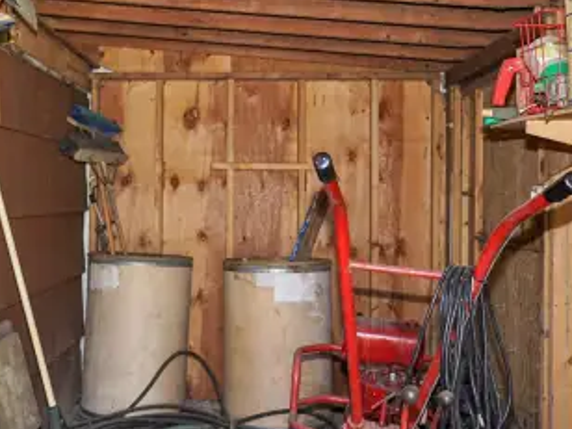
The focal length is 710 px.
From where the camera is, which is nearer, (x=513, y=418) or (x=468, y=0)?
(x=468, y=0)

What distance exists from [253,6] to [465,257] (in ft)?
6.34

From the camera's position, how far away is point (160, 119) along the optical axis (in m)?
4.16

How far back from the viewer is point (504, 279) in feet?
12.0

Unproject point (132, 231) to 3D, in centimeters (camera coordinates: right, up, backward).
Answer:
(-93, -10, -418)

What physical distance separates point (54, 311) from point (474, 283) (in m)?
2.12

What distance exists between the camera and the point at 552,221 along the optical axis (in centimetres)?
299

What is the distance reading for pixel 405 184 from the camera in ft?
14.0

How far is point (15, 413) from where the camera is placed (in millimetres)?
2489

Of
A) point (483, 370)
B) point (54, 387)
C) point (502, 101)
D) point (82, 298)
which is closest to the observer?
point (483, 370)

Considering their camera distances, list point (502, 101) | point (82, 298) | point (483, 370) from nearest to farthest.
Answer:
1. point (483, 370)
2. point (502, 101)
3. point (82, 298)

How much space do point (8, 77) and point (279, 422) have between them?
6.78 feet

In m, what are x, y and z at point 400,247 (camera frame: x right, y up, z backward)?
(0.66, -0.20, -4.27)

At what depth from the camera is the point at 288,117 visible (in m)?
4.22

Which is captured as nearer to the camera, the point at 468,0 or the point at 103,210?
the point at 468,0

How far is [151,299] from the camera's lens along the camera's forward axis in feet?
11.7

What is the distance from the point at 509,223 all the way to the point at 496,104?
30.4 inches

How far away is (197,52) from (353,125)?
1.02m

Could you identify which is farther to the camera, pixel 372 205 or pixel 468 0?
pixel 372 205

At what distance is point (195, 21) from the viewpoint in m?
3.33

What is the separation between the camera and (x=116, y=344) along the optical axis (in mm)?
3542

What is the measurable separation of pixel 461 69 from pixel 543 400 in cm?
173

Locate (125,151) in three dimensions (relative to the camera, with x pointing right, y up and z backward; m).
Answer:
(-0.97, 0.38, -4.15)
